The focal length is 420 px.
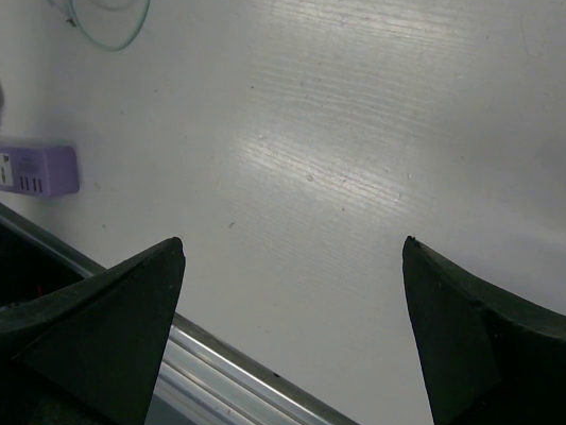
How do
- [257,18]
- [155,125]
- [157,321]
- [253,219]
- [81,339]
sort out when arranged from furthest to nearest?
[155,125], [253,219], [257,18], [157,321], [81,339]

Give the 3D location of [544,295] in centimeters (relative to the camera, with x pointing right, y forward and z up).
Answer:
(15.3, 23.7, -4.9)

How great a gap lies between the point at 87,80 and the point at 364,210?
0.291 meters

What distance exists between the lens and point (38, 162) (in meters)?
0.411

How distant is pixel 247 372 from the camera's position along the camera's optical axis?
37.2 cm

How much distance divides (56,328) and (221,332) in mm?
312

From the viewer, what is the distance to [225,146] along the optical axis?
0.330m

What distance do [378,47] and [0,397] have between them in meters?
0.251

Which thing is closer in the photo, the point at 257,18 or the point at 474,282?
the point at 474,282

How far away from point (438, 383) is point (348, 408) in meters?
0.243

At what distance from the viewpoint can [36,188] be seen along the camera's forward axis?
0.421 metres

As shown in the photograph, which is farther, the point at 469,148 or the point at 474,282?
the point at 469,148

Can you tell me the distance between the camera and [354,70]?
265 mm

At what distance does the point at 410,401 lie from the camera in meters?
0.297

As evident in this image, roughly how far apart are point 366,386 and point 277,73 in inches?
9.39

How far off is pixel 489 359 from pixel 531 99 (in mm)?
194

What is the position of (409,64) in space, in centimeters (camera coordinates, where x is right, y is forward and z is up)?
(7.7, 24.6, 9.0)

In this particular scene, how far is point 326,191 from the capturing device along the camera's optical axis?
29.4 centimetres

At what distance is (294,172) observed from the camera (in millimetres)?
304

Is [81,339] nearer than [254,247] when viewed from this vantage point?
Yes

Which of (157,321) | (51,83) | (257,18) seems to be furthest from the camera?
(51,83)

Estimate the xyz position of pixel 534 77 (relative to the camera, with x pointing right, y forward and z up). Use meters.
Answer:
(0.136, 0.215, 0.073)

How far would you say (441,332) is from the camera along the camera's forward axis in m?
0.104
